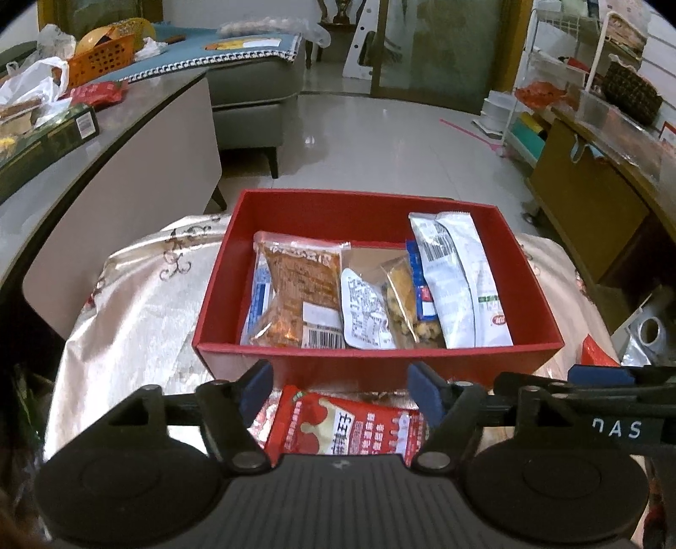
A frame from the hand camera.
depth offset point (212, 257) relative to the long white pack at pixel (461, 279) (centimeters): 8.4
camera-to-red packet at pixel (342, 427) distance (centimeters): 20.5
more distant of the wooden cabinet at pixel (592, 203) / the small white pack at pixel (366, 315): wooden cabinet
viewer distance to the red box at pixel (372, 363) (centimeters): 20.1
